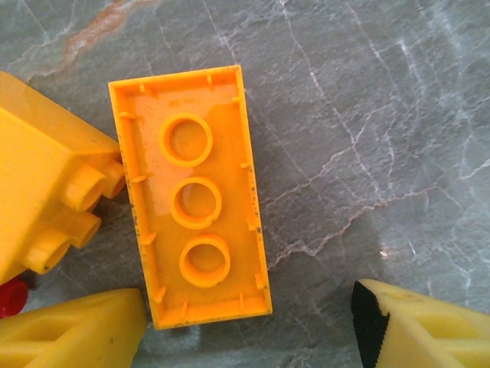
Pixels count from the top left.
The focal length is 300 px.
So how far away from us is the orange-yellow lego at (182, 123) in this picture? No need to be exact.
~77mm

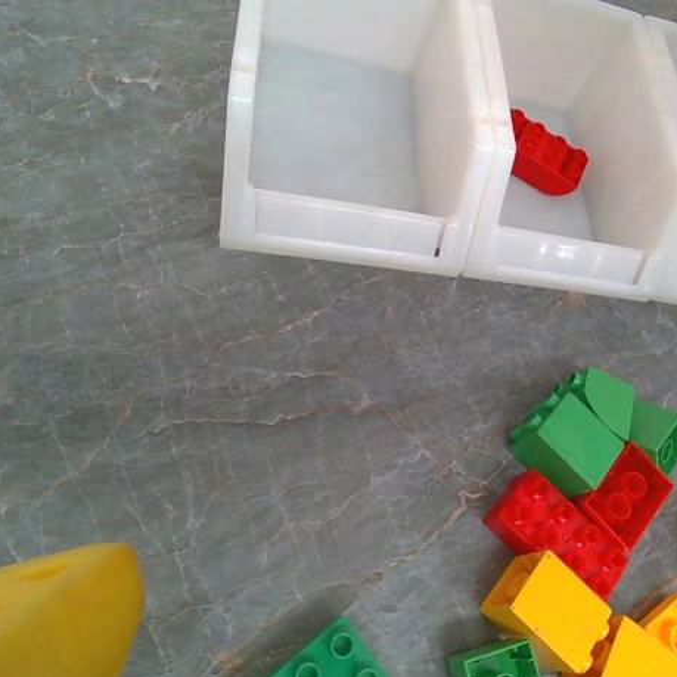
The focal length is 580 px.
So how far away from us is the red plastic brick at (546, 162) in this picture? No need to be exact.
~364mm

